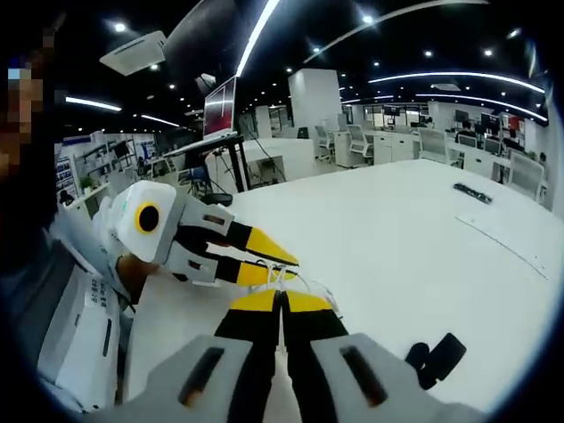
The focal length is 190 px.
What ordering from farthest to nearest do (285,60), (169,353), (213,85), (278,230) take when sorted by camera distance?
1. (285,60)
2. (213,85)
3. (278,230)
4. (169,353)

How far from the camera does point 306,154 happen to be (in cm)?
207.6

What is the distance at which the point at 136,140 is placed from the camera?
4233 millimetres

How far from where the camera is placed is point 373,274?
0.21 meters

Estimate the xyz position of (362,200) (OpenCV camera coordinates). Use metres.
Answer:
(0.190, -0.025, 0.418)

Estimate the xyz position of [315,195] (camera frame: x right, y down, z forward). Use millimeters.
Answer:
(87, -41, 480)

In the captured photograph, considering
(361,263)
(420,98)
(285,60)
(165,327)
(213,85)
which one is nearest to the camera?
(165,327)

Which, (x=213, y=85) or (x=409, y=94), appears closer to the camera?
(x=213, y=85)

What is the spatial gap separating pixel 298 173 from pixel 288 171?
0.13m

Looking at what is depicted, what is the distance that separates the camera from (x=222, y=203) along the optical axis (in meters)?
0.48

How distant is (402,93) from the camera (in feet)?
13.91

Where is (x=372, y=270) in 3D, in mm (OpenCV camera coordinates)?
(119, 77, 218)

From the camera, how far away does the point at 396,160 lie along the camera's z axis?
2260mm

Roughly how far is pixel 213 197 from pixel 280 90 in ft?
18.93

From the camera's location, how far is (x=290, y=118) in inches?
202.56

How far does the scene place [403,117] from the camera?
4.51 m

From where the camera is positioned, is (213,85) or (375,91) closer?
(213,85)

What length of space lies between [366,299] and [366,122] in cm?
589.0

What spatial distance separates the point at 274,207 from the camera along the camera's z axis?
0.44m

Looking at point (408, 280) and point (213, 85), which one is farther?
point (213, 85)

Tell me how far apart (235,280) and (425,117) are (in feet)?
21.36

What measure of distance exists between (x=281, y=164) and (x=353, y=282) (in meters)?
2.00

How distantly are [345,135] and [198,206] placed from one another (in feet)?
11.75
